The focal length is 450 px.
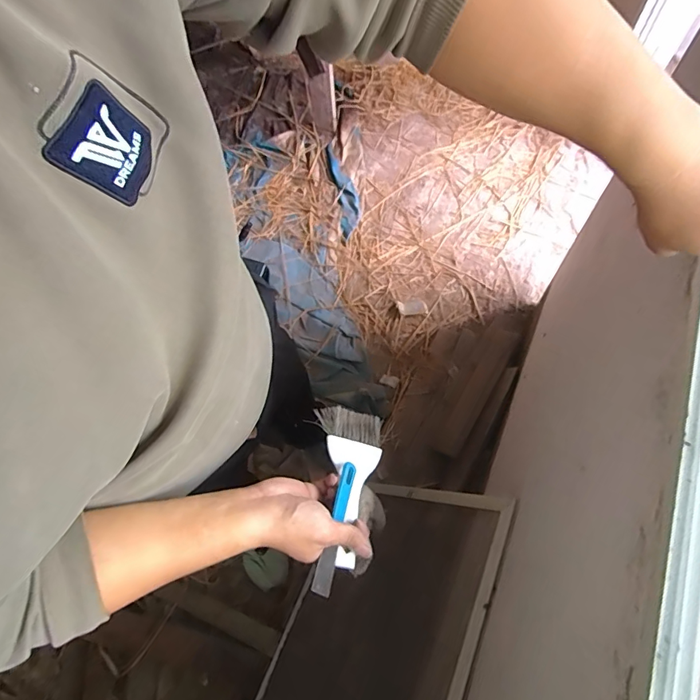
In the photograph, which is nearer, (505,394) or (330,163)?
(505,394)

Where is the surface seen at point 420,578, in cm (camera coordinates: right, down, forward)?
(19.0, 61.3, 119.6)

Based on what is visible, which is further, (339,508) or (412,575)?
(412,575)

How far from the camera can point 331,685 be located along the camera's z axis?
1.06 meters

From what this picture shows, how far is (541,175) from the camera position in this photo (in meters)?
1.88

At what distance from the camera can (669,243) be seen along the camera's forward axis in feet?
1.15

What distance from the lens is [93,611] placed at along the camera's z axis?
377 millimetres

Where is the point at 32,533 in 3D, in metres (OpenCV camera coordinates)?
(-0.192, 0.111, 0.269)

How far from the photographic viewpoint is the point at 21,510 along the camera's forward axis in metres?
0.26

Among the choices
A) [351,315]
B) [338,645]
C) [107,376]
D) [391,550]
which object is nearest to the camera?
[107,376]

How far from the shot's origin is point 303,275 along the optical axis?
66.19 inches

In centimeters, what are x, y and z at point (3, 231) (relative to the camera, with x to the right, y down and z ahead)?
(-15.4, -5.3, 19.8)

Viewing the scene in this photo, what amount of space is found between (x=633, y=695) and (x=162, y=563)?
381 millimetres

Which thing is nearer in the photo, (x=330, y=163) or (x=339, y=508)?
(x=339, y=508)

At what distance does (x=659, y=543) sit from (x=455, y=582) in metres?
0.93

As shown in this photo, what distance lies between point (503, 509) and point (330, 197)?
4.745 feet

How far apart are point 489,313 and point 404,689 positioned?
113.5 cm

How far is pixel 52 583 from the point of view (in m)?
0.35

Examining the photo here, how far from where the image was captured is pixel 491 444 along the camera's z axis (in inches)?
48.83

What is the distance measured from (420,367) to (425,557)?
22.68 inches

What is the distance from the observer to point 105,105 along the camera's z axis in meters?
0.21

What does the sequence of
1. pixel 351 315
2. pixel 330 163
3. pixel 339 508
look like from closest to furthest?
pixel 339 508, pixel 351 315, pixel 330 163

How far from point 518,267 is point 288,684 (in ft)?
4.85
